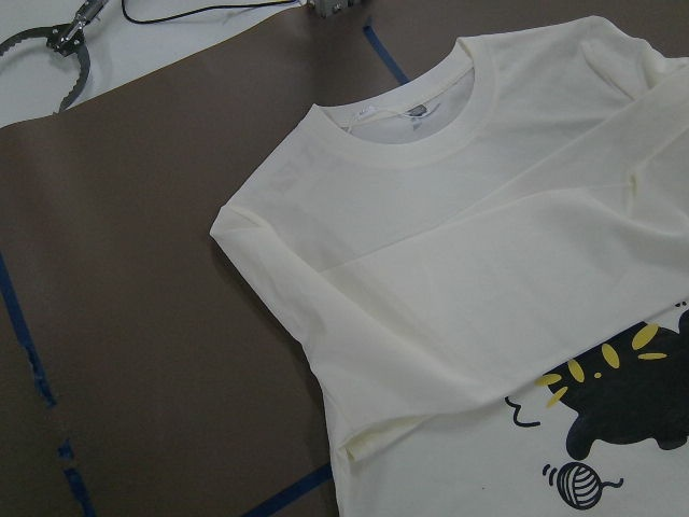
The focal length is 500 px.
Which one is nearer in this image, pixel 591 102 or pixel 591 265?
pixel 591 265

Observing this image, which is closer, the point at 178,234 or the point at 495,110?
the point at 178,234

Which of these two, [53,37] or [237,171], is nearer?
[237,171]

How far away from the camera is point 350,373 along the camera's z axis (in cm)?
38.4

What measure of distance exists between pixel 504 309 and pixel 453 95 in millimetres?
214

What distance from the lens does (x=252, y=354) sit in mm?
393

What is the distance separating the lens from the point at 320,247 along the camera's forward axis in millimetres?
425

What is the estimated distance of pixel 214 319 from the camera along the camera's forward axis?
0.403 m

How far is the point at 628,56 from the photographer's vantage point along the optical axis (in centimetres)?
49.8

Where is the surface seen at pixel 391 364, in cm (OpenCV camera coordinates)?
(3.6, 8.0, 38.7)

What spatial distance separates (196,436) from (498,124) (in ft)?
1.230

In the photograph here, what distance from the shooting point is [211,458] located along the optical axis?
365 mm

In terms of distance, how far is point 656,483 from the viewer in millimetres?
356

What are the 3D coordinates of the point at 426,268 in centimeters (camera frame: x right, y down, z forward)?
(6.8, 0.6, 41.7)

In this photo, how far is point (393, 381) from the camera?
0.382m

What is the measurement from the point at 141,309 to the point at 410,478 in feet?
0.808

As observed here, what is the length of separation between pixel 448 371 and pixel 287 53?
1.123 ft

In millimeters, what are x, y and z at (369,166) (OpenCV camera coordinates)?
(22, -86, 453)

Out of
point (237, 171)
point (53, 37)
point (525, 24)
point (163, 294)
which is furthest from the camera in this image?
point (53, 37)

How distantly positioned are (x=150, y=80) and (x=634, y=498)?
542 mm

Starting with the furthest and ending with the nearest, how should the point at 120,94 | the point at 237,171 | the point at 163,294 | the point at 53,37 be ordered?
the point at 53,37, the point at 120,94, the point at 237,171, the point at 163,294

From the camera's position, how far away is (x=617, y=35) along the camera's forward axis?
50.6 cm

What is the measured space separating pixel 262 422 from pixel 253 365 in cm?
4.3
